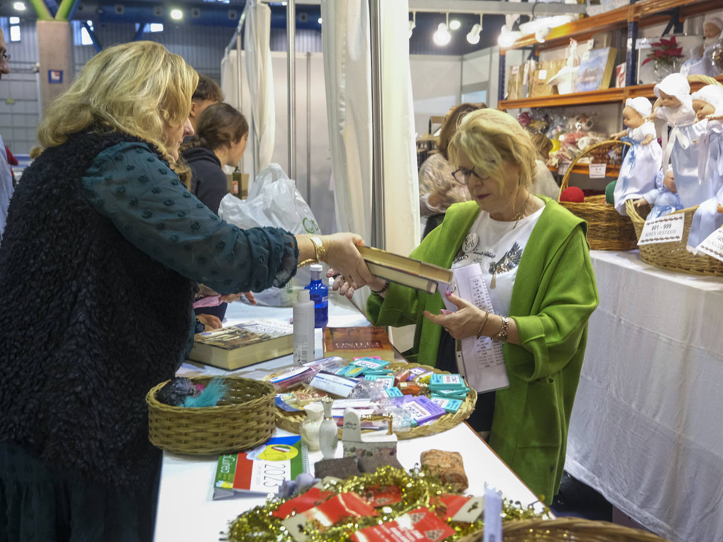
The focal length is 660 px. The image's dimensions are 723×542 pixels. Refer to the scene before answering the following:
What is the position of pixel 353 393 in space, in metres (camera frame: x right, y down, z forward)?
(-0.02, 0.29, 1.59)

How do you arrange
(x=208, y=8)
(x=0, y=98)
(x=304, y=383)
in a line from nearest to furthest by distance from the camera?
(x=304, y=383) < (x=208, y=8) < (x=0, y=98)

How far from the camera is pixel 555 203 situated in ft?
6.64

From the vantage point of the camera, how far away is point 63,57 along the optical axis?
965 cm

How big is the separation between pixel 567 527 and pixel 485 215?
1390 millimetres

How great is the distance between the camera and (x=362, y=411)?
1.48m

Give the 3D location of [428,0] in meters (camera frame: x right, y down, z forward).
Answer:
(0.44, -1.78, 4.38)

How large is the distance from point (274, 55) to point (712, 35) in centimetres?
454

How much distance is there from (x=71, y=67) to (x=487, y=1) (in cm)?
734

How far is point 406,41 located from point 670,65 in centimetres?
227

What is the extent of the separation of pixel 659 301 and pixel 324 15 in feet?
6.12

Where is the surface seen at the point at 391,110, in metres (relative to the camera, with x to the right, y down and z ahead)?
(0.11, -0.58, 2.40)

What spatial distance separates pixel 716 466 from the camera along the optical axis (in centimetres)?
242

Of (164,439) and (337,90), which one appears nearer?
(164,439)

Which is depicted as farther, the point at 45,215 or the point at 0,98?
the point at 0,98

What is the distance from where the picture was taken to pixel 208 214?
4.54ft

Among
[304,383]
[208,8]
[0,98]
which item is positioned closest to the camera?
[304,383]

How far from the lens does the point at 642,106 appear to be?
3522 mm

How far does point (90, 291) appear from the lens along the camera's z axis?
1.32m

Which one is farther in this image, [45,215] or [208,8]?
[208,8]

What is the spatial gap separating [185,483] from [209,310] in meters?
1.38

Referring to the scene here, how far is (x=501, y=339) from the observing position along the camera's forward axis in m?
1.86

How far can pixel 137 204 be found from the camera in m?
1.31
